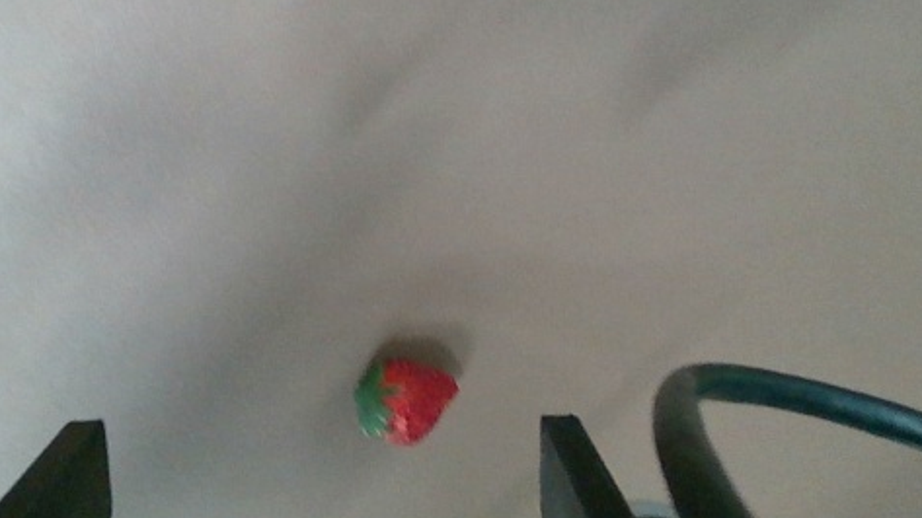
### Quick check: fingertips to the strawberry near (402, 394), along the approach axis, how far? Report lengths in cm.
~10.8 centimeters

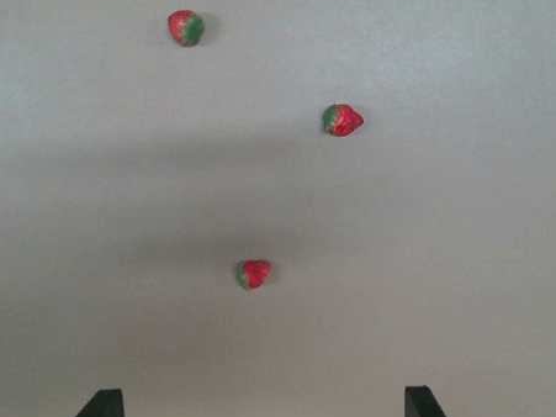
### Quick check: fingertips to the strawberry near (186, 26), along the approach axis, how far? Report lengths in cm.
~31.1 centimeters

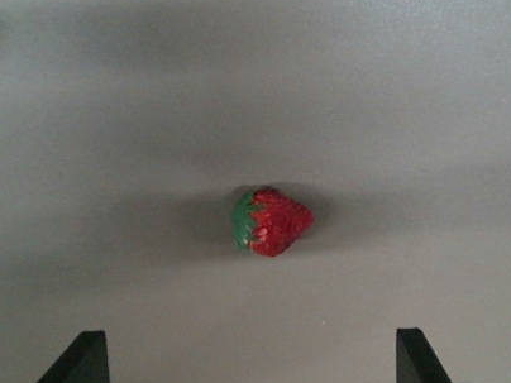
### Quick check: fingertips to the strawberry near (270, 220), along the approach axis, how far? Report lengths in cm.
~6.6 centimeters

